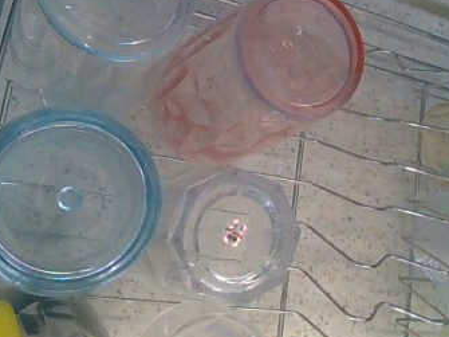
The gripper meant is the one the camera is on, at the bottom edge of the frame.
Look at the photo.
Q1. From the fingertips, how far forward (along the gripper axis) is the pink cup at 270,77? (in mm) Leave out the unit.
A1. 137

